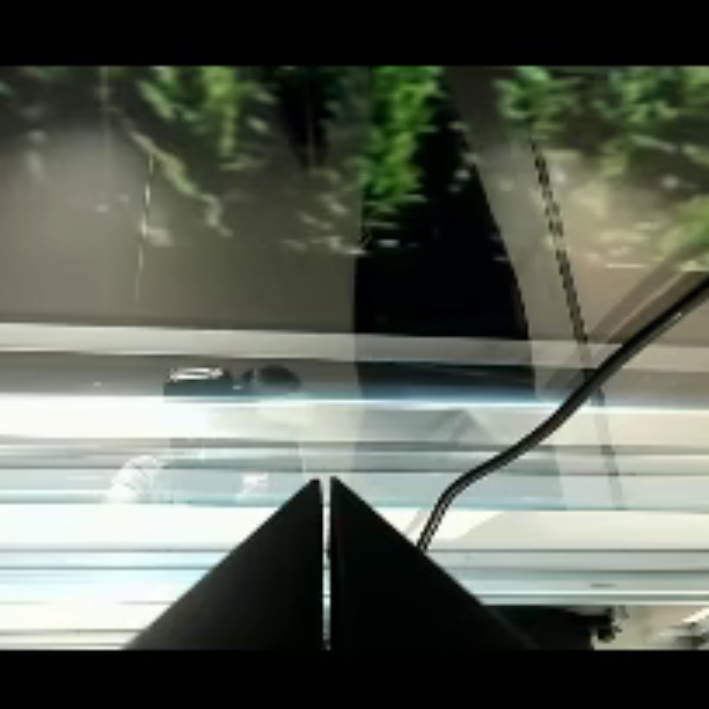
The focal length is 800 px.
### What is the depth value of the surface at (255, 154)? No need to be exact.
Somewhere near 12 in.

### What is the depth value of the surface at (39, 578)? No need to be exact.
Somewhere near 20 in.

### What is the depth value of the surface at (210, 477)? No need to be exact.
Somewhere near 18 in.

### What is the depth value of the surface at (415, 133)? No need to be exact.
Somewhere near 12 in.

### What is the depth value of the surface at (495, 99)? No need to be exact.
Somewhere near 11 in.

